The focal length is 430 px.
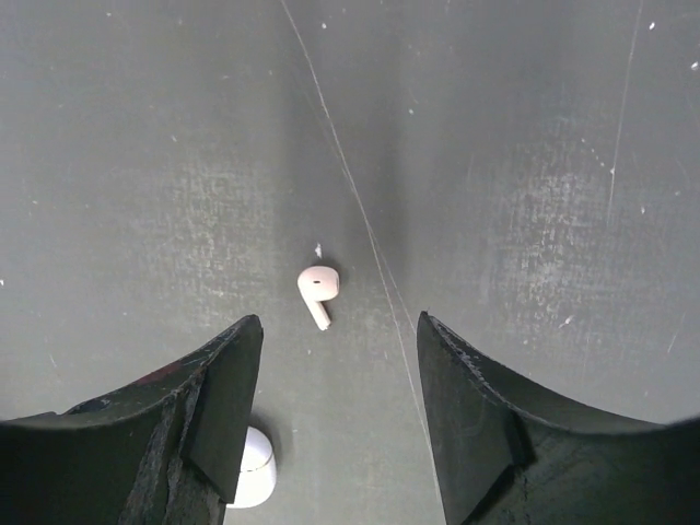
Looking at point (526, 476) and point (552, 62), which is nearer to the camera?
point (526, 476)

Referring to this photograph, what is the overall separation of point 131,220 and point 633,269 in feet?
0.727

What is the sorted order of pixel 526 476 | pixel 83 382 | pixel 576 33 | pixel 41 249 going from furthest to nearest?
pixel 83 382 → pixel 41 249 → pixel 576 33 → pixel 526 476

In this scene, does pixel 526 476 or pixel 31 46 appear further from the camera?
pixel 31 46

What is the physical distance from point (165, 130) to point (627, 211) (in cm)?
19.4

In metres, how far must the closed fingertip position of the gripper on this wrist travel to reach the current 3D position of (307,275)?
0.042

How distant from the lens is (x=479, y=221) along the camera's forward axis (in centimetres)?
17.8

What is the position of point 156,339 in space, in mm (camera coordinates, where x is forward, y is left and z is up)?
(218, 98, -38)

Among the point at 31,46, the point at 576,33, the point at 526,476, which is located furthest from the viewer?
the point at 31,46

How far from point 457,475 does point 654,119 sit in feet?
0.489

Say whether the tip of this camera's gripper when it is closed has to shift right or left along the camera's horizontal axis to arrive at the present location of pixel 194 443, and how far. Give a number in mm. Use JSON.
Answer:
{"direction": "left", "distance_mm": 26}

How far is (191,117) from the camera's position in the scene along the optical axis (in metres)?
0.179

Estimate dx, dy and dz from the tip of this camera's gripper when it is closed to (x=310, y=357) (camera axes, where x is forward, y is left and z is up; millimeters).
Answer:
(61, 16, -24)

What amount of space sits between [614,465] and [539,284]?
148 millimetres

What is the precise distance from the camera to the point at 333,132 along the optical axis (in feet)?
0.571

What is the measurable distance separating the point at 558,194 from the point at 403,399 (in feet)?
0.386

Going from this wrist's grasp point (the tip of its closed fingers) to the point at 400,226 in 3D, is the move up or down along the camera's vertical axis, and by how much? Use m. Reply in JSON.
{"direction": "up", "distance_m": 0.037}

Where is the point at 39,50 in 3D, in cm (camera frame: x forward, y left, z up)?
(17.8, 13.0, 9.0)

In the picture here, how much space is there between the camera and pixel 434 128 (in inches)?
6.64

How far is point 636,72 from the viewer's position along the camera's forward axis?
15.4cm

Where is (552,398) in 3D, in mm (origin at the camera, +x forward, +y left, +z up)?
(80, -38, -25)

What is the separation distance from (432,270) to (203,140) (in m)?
0.113

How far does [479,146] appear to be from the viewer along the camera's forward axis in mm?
169

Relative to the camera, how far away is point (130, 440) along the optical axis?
5.8 cm

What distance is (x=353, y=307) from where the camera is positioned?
0.651 feet

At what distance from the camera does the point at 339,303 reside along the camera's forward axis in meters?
0.198

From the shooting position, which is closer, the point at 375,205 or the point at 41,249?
the point at 375,205
